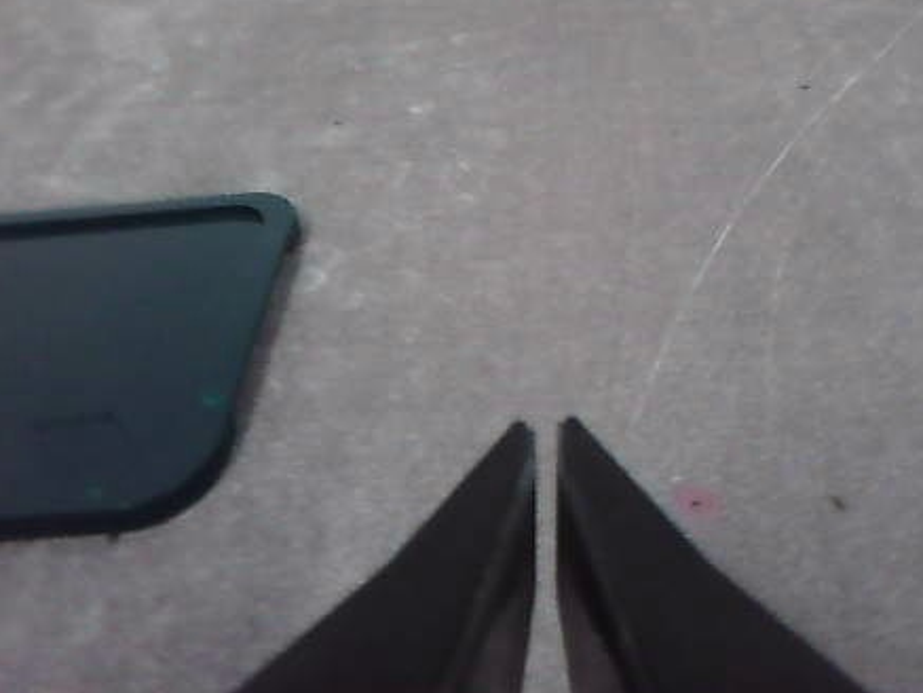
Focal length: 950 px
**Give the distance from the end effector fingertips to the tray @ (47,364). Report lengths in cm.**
25.4

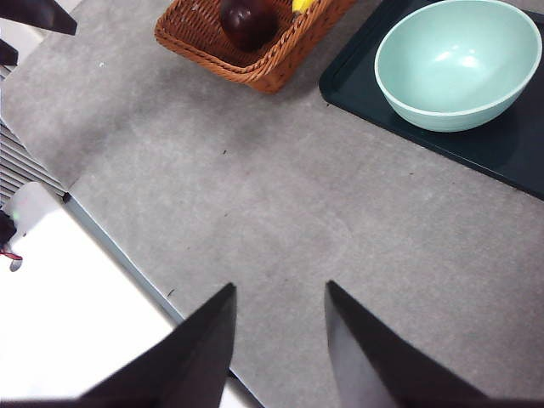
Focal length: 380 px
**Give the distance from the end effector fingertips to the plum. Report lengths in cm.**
38.6

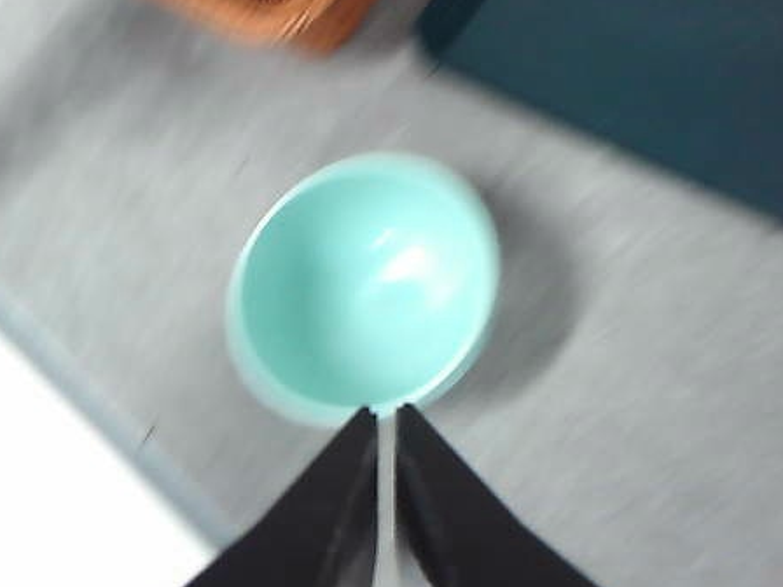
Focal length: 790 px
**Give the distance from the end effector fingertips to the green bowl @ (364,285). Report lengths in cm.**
26.1

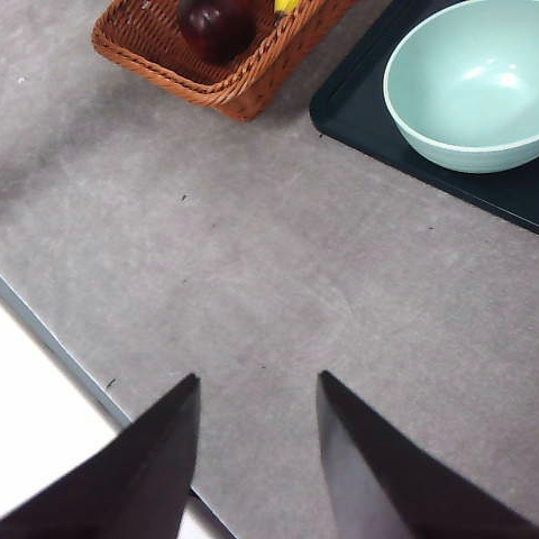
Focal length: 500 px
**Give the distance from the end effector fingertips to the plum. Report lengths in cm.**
38.6

